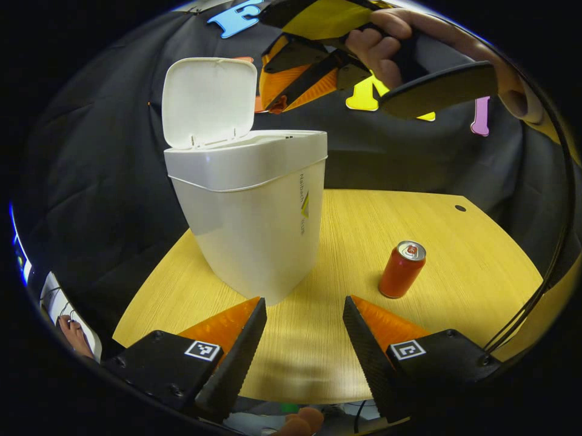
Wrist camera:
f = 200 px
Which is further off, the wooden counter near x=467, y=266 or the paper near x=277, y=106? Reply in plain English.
That would be the wooden counter.
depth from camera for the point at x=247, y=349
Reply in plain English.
I'd say 87 mm.
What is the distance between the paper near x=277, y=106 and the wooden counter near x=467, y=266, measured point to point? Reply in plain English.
504 mm or so.
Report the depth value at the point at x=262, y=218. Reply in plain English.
About 198 mm from the camera.
